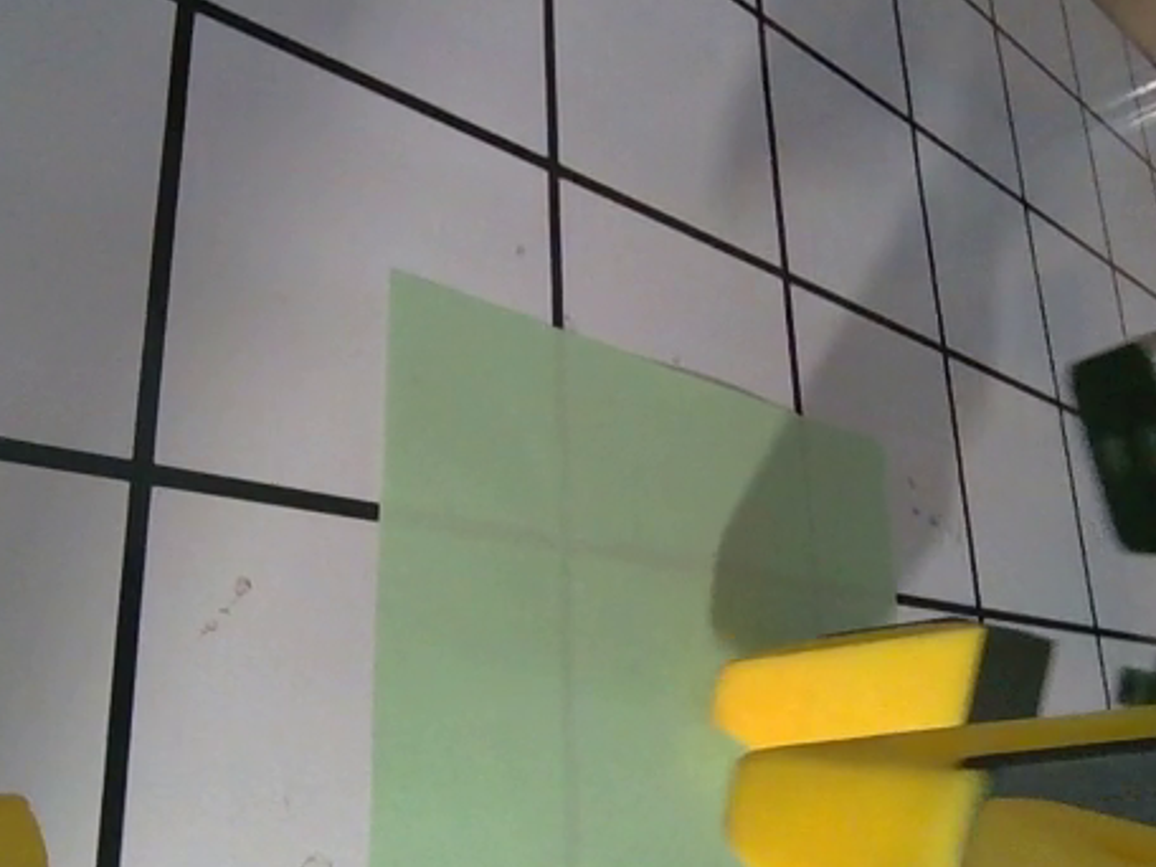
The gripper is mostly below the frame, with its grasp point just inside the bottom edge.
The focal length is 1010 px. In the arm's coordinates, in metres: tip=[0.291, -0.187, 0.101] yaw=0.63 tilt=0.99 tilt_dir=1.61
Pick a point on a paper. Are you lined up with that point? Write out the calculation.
Paper: at (607, 526)
Spot straight below the gripper: (132, 826)
Error right in the picture ≈ 0.109 m
Error up in the picture ≈ 0.068 m
Picture right, in the arm's axes = (cos(yaw), sin(yaw)) = (cos(0.63), sin(0.63)) = (0.808, 0.589)
Picture up, in the arm's axes = (-sin(yaw), cos(yaw)) = (-0.589, 0.808)
Move = error right × picture right + error up × picture up = 0.109 × (0.808, 0.589) + 0.068 × (-0.589, 0.808) = (0.048, 0.119) m
Target = tip + move = (0.291, -0.187) + (0.048, 0.119) = (0.339, -0.068) m
Length of the move = √(0.048² + 0.119²) = 0.128 m
Lined up (within 0.02 m)? 0.128 ≥ 0.02, so no
